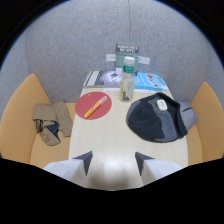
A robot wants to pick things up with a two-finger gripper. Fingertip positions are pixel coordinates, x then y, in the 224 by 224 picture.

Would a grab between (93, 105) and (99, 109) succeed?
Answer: Yes

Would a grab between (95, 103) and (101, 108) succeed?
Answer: Yes

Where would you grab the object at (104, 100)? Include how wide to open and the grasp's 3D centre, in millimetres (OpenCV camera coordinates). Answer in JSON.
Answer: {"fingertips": [[91, 106], [102, 109]], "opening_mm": 54, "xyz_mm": [-67, -21, 373]}

